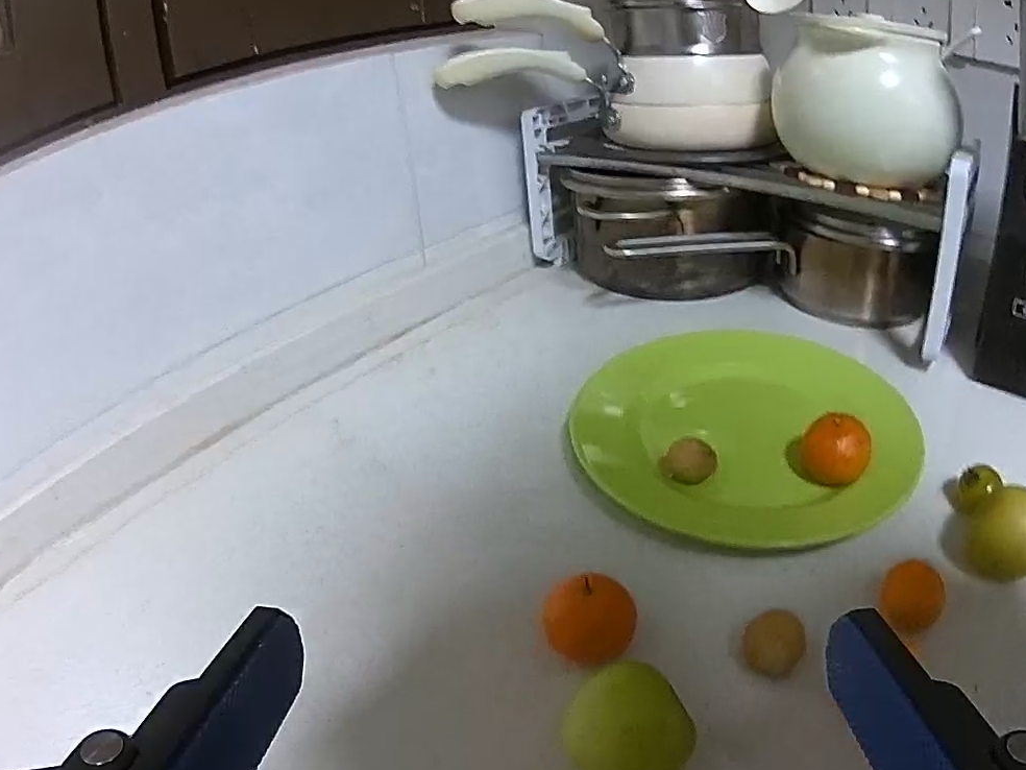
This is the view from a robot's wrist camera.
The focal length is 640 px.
Is the orange at (585, 609) nearer the camera than the green plate, or is it the reverse?
1: the green plate
2: the orange
Answer: 2
Judging by the image, how wide do you think the orange at (585, 609) is?
1: 67 mm
2: 15 mm
3: 25 mm
4: 41 mm
Answer: 4
How distant is the small brown round fruit at (771, 643) from the green plate at (748, 393)?
1: 468 mm
2: 218 mm
Answer: 2
